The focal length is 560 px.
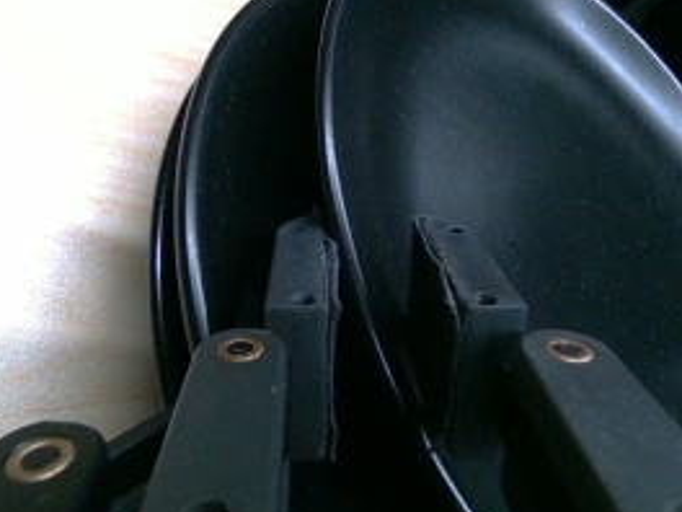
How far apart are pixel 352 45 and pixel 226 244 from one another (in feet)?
0.249

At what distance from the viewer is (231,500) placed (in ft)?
0.163

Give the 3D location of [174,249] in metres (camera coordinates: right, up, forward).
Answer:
(-0.025, 0.001, 0.083)

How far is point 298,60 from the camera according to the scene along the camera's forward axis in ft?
0.428

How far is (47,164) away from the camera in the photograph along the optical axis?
0.388 feet

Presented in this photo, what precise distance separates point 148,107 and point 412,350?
9.4cm

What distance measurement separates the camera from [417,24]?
0.571 feet

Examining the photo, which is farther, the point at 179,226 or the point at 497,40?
the point at 497,40

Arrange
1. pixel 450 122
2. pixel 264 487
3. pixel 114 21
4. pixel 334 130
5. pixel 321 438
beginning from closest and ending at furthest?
pixel 264 487, pixel 321 438, pixel 334 130, pixel 114 21, pixel 450 122

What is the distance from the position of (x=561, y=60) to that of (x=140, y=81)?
15.6 centimetres

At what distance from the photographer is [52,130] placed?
122 mm

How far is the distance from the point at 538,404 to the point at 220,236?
0.172 feet

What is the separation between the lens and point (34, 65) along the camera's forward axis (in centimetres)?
12.6

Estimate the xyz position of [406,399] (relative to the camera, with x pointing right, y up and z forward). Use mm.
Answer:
(10, -22, 88)

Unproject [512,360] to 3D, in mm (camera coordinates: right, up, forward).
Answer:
(22, -13, 73)

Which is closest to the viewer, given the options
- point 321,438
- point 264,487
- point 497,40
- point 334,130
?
point 264,487

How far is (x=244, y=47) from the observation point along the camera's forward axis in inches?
4.24

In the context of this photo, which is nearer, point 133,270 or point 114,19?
point 133,270

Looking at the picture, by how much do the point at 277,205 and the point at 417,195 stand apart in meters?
0.058

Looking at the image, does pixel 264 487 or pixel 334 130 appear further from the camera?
pixel 334 130

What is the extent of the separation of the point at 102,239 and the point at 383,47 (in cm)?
9.5

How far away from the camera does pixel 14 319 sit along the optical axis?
0.102 meters

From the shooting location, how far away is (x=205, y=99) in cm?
9.2
